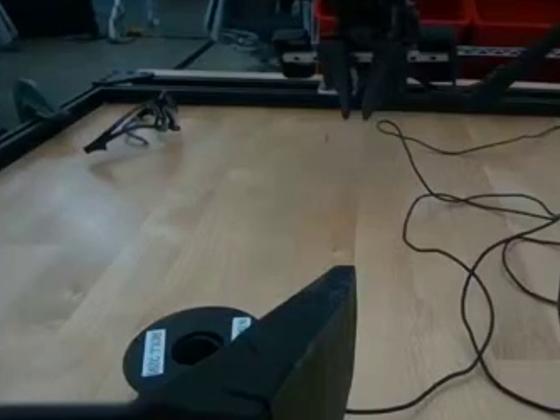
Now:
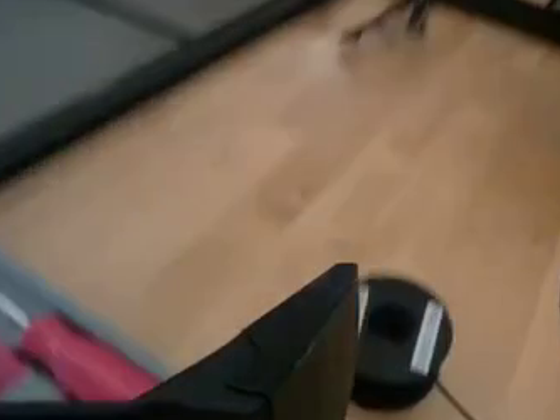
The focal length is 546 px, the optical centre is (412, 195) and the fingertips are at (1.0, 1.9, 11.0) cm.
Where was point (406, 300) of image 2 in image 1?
[209, 319]
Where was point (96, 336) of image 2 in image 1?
out of view
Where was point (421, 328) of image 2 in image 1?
[231, 335]
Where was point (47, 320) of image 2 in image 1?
out of view
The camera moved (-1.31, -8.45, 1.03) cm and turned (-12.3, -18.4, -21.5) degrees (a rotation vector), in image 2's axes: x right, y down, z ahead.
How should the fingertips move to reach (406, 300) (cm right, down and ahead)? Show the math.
Same point in image 1: (209, 319)
Lens distortion: small
With the camera's turn undone = (209, 319) rotated by (12.3, 18.4, 21.5) degrees = (384, 152)
Parallax in y = 152 − 300 = -148 px
Pixels from centre = 152 − 195 = -43 px
Depth = (focal length × move down − pixels from centre × move ahead) ÷ parallax = (546 × (-8.45) − (-43) × 1.03) ÷ (-148) = (-4613.7 − (-44.29)) ÷ (-148) = -4569.41 ÷ (-148) = 30.9 cm
Right of the camera = (x − centre x) × depth ÷ focal length = (406 − 412) × 30.9 ÷ 546 = -0.3 cm
Down from the camera = (y − centre y) × depth ÷ focal length = (300 − 195) × 30.9 ÷ 546 = 5.9 cm
Offset = (right, down, depth) − fingertips = (-0.3, 5.9, 30.9) − (1.0, 1.9, 11.0) = (-1.3, 4.0, 19.9) cm
Would the fingertips close on that exact spot? no
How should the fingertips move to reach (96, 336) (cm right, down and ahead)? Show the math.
Same point in image 1: out of view, so can't triangulate
Estimated depth ≈ 27.0 cm
Right of the camera ≈ -15.8 cm
Down from the camera ≈ 7.1 cm
Offset = (right, down, depth) − fingertips = (-15.8, 7.1, 27.0) − (1.0, 1.9, 11.0) = (-16.8, 5.2, 16.0) cm
Would the fingertips close on that exact spot? no
